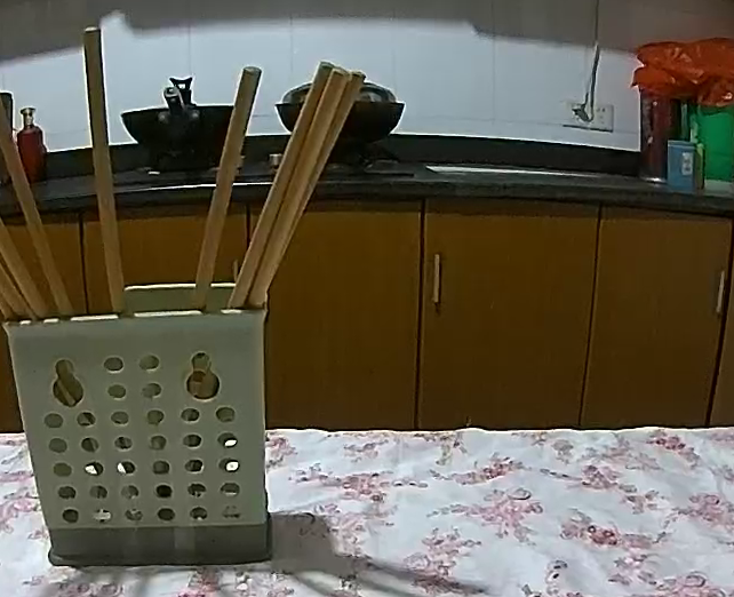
deeper of the spot at pixel column 539, row 175 and the spot at pixel column 641, row 156	the spot at pixel column 641, row 156
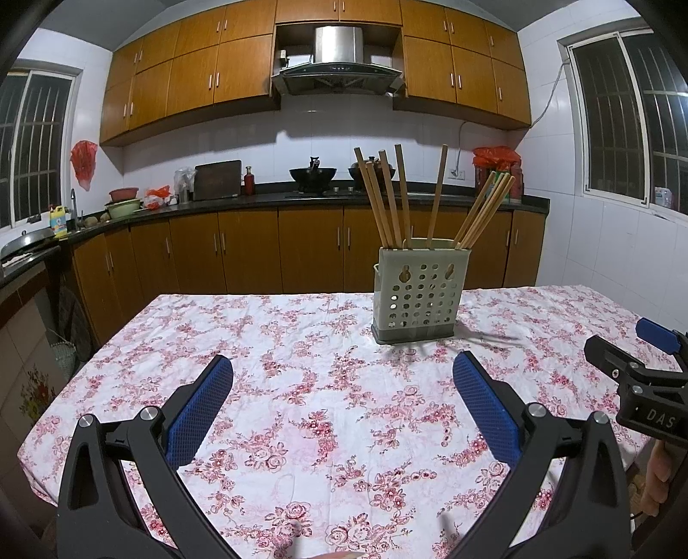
deeper of the spot at pixel column 180, row 236 and the spot at pixel column 143, row 197	the spot at pixel column 143, row 197
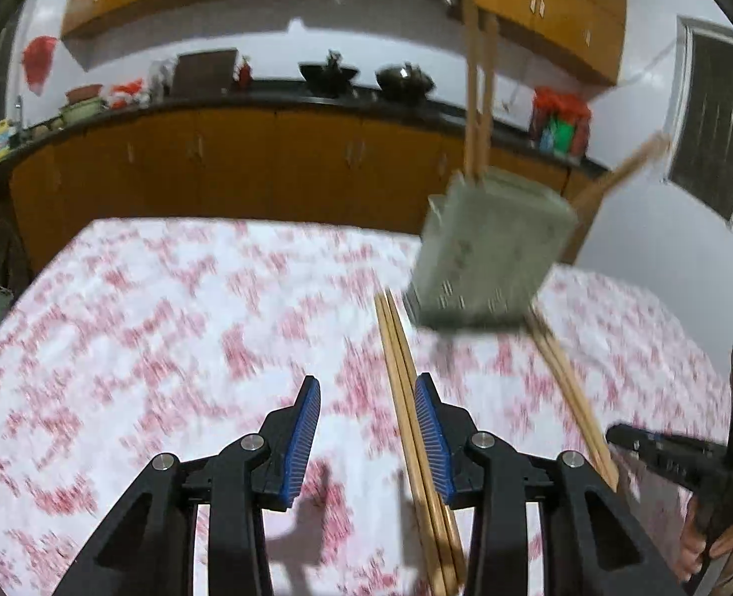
deeper of the spot at pixel column 162, row 326 and the spot at pixel column 444, row 62	the spot at pixel column 444, row 62
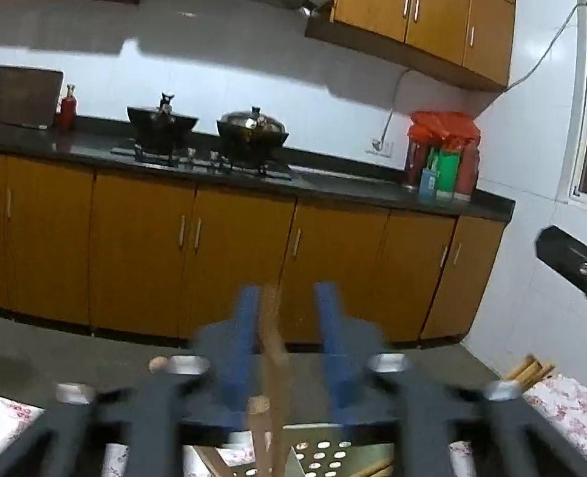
deeper of the spot at pixel column 479, row 344 and the spot at pixel column 195, row 240	the spot at pixel column 479, row 344
